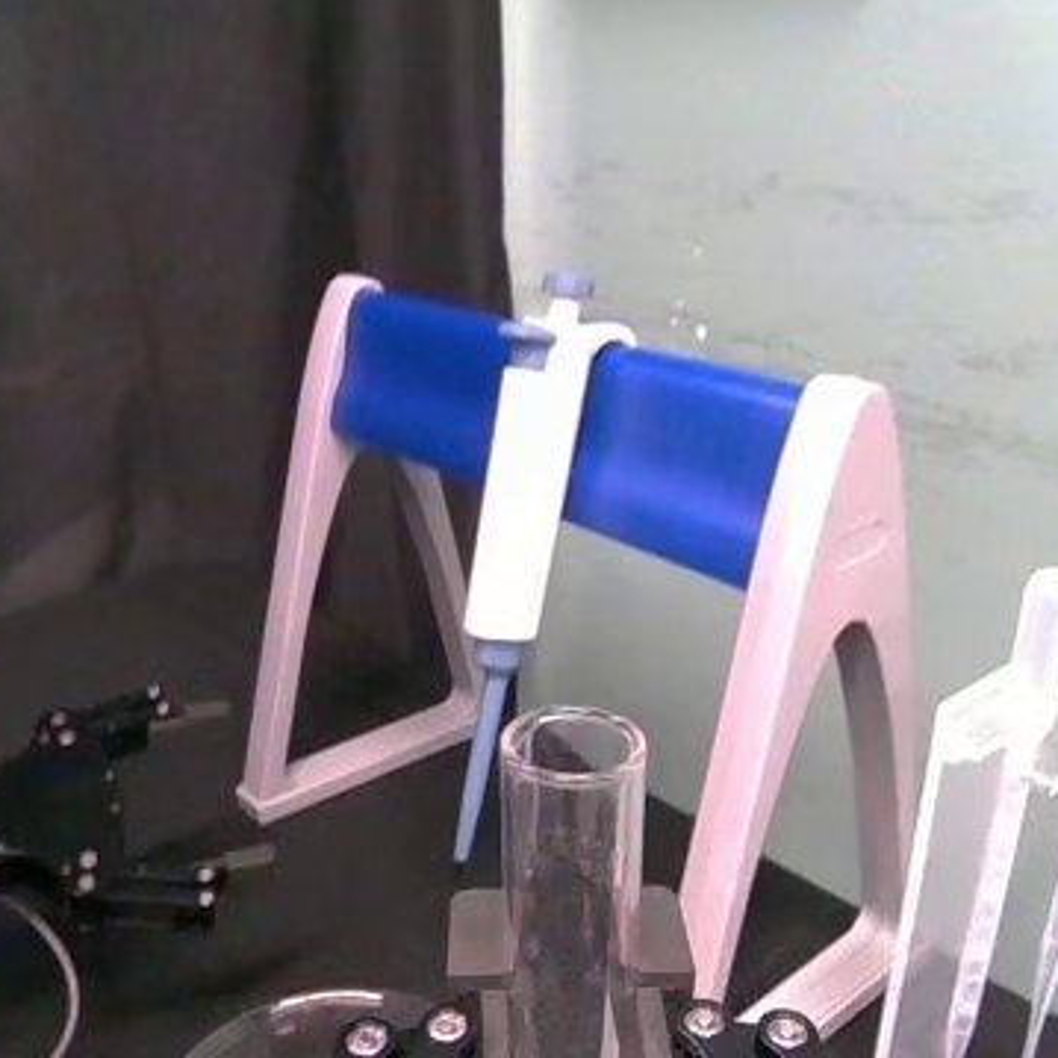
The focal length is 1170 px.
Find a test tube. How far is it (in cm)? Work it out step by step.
Pixel: (573, 761)
Endpoints: (514, 934), (632, 934)
Size in the image = 632 - 514 = 118 px
Physical size ≈ 1.5 cm
Distance from the camera = focal length * physical size / size in the image = 1170 * 1.5 / 118 = 14.9 cm
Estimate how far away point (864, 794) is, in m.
0.464
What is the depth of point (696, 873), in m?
0.397
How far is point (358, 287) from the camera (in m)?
0.552
